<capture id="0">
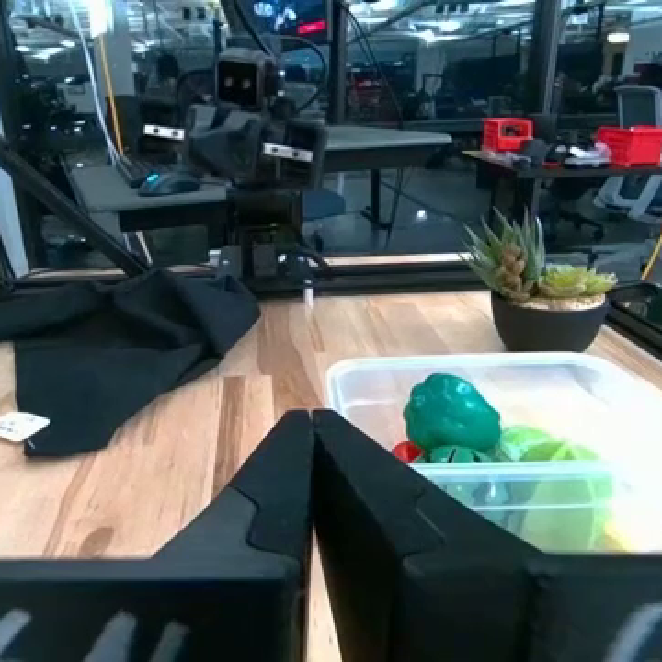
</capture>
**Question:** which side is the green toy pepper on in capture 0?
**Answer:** right

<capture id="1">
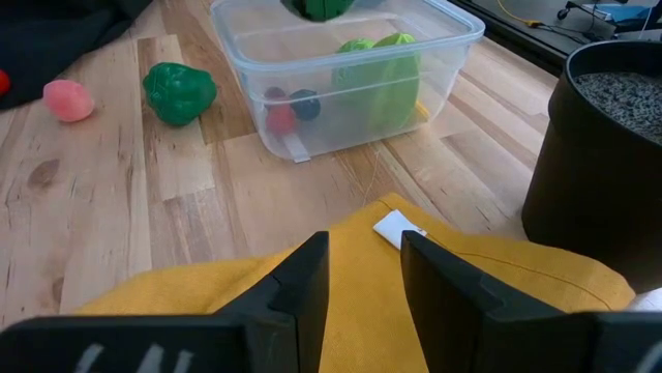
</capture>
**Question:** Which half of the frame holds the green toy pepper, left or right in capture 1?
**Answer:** left

